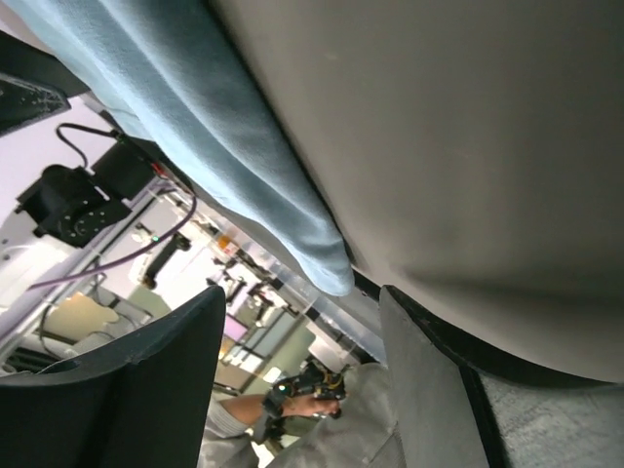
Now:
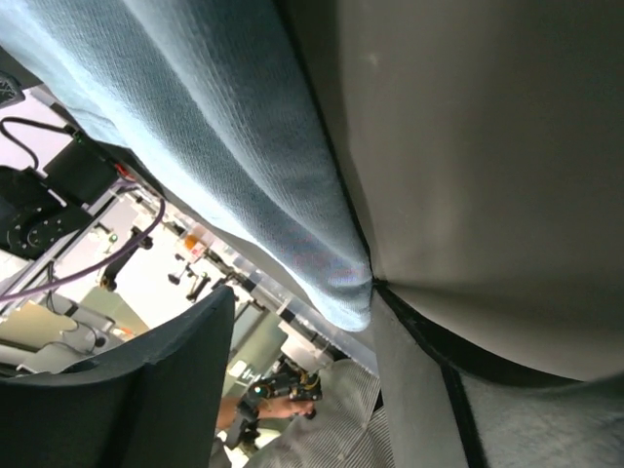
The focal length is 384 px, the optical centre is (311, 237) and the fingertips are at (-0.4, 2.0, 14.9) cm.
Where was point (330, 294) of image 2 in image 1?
[304, 253]
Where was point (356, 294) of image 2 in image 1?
[329, 254]
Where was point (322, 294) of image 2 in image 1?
[301, 255]
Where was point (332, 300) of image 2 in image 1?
[311, 261]
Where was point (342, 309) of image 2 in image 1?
[322, 271]
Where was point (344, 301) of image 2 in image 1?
[319, 260]
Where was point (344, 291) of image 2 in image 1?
[316, 249]
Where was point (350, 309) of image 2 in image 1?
[327, 269]
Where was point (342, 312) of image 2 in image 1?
[324, 274]
